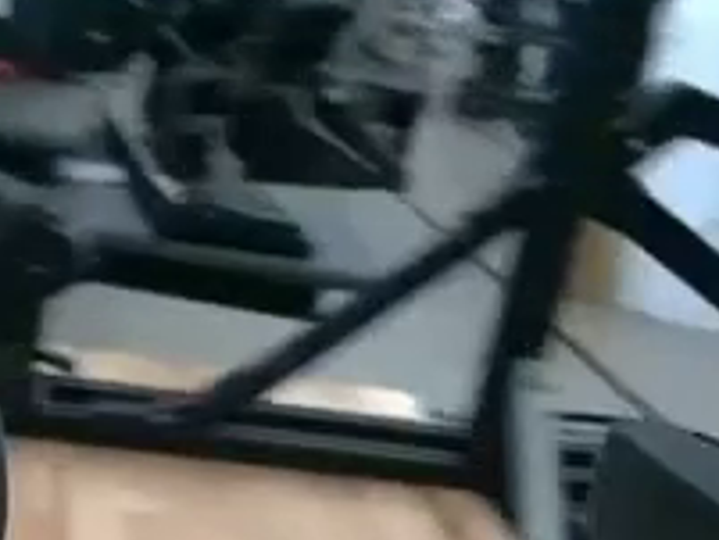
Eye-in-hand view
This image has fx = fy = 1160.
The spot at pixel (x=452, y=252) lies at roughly eighty-three centimetres from the camera.
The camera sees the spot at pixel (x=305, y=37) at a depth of sixty-six centimetres.
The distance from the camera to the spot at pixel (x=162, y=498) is seventy-one centimetres.
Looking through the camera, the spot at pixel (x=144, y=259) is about one hundred five centimetres away.
